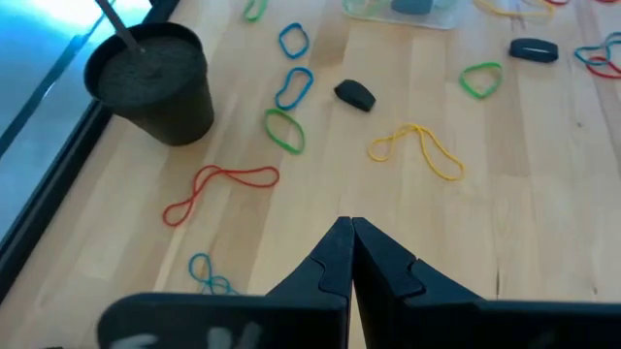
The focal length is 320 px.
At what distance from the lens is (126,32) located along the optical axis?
0.286 m

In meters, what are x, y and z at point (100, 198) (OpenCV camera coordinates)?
(-0.245, 0.024, 0.359)

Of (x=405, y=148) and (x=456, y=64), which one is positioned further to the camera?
(x=456, y=64)

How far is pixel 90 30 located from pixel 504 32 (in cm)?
219.6

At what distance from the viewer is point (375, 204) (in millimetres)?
343

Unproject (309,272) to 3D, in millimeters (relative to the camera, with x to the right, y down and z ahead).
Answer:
(-1, 20, 67)

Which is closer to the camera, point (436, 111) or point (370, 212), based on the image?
point (370, 212)

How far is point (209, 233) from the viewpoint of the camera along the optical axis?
0.336 meters

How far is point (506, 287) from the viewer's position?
29.9cm

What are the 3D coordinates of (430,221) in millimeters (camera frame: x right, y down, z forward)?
(124, 46, 332)

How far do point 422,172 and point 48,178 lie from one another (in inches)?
16.71

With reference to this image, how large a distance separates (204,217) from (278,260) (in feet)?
0.317

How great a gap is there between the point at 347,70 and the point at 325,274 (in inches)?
16.01

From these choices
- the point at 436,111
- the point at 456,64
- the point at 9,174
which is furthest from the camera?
the point at 9,174

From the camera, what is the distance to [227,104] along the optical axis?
0.415 m

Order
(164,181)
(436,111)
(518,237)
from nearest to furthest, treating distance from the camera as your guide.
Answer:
(518,237) < (164,181) < (436,111)

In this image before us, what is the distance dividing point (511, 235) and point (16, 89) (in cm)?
226.5

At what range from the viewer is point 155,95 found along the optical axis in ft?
1.036

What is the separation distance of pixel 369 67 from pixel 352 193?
193 millimetres

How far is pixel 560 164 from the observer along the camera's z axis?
35.5 centimetres

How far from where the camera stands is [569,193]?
33.9cm

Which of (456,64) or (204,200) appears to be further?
(456,64)

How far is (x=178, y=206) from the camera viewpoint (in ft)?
1.150
